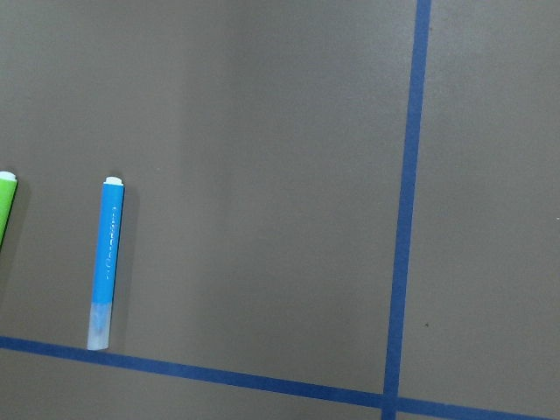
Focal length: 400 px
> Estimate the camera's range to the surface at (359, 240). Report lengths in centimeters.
About 29.6 centimeters.
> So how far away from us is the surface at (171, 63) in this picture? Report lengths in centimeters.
About 33.1 centimeters.
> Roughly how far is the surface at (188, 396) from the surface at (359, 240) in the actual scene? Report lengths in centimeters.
About 17.5 centimeters.
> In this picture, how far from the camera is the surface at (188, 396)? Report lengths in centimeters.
About 30.6 centimeters.
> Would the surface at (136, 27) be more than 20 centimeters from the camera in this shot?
Yep.
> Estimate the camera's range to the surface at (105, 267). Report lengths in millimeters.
About 313 millimeters.
